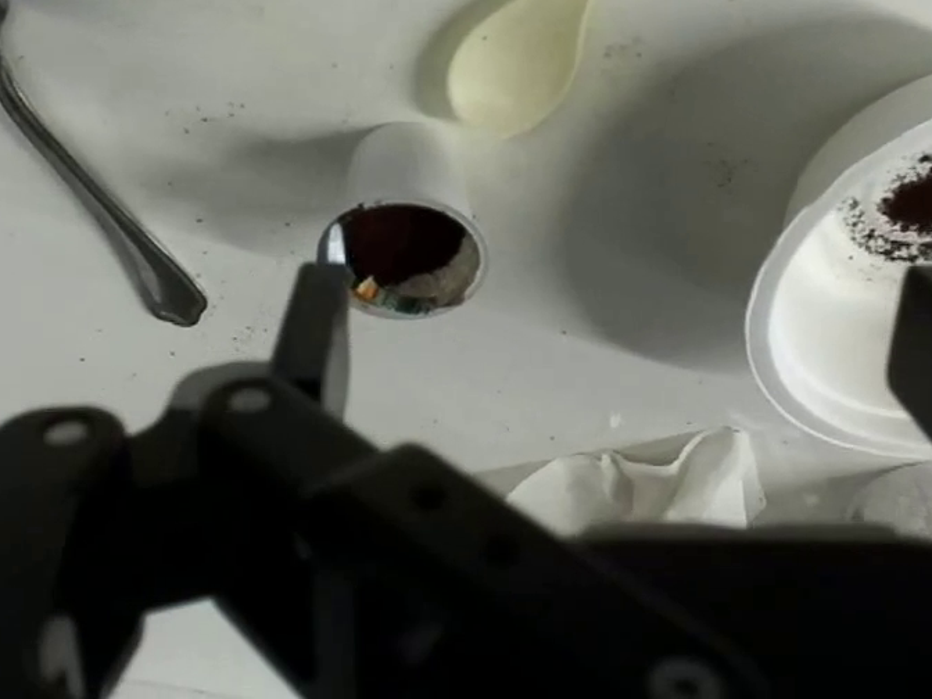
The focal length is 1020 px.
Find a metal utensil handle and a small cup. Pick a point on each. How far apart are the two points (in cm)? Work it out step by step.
Metal utensil handle: pixel (176, 301), depth ≈ 36.7 cm
Small cup: pixel (404, 236), depth ≈ 31.1 cm
Difference in the image plane ≈ 8.7 cm
Depth difference = 36.7 − 31.1 = 5.6 cm
Total distance = √(difference in the image plane² + depth difference²) = √(8.7² + 5.6²) = 10.3 cm
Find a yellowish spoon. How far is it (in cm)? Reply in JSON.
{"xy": [522, 28], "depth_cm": 29.5}
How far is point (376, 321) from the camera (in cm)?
37.9
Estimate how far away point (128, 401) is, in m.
0.406
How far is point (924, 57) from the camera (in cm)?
30.8
